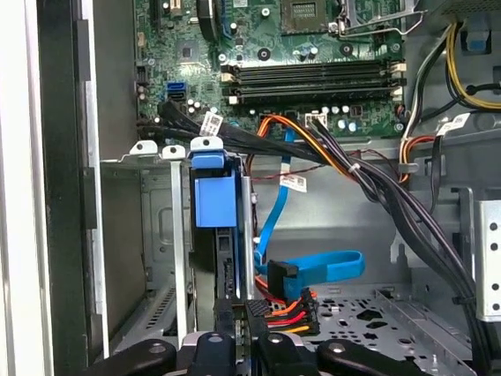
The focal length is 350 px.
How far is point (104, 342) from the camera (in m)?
0.182
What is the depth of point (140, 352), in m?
0.100
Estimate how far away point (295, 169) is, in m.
0.283
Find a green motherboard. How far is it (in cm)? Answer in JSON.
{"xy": [276, 9], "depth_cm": 32.3}
